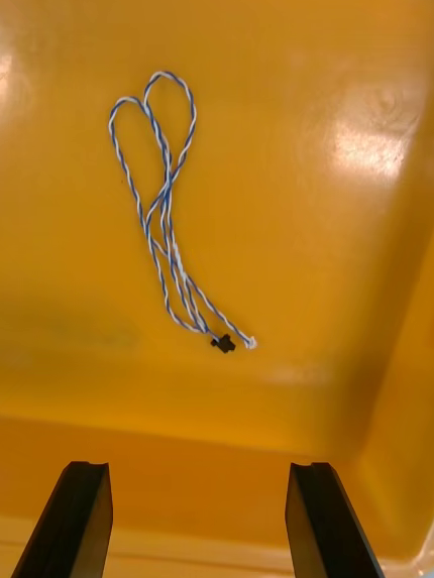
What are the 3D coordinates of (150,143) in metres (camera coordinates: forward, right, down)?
(0.198, -0.033, -0.073)

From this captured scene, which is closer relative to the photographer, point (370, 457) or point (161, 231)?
point (161, 231)

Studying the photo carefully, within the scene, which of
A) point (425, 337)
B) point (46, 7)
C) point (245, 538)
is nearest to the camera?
point (46, 7)

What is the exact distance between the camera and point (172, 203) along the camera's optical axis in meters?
0.208

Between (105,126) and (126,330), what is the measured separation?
0.110m

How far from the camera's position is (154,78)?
0.187 m

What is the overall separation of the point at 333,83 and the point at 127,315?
0.531ft

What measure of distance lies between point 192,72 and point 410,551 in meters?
0.264

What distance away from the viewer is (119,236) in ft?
0.693

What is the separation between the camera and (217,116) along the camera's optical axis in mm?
196

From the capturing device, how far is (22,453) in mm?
220

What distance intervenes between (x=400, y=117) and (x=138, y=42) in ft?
0.443

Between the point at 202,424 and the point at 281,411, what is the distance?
0.050 metres

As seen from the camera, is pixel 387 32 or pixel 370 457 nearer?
pixel 387 32

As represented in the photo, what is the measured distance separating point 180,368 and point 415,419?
13.5cm

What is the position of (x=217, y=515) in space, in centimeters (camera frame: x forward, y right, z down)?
(21.0, 0.0, 11.9)

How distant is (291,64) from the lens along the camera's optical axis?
19.1 centimetres

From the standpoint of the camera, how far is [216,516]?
8.24 inches

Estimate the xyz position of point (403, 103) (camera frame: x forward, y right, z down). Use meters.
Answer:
(0.201, 0.094, -0.094)

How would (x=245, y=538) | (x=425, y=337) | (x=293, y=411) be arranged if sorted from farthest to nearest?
(x=293, y=411) → (x=425, y=337) → (x=245, y=538)

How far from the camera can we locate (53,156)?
0.645 feet

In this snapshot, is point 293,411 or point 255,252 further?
point 293,411

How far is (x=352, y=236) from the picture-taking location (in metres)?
0.221
